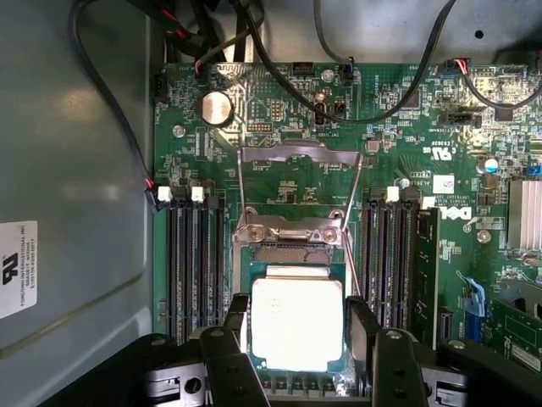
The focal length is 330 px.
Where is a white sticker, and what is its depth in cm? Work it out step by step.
Position in the image: (18, 235)
Edges: (19, 222), (19, 310)
Span in pixels = 310 − 222 = 88 px
Physical span ≈ 2.9 cm
Depth = focal length × physical span / span in pixels = 330 × 2.9 / 88 = 10.9 cm
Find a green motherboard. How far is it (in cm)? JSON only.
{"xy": [432, 152], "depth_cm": 20.8}
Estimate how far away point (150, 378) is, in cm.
8.9
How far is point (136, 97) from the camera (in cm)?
19.3
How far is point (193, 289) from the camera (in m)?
0.216
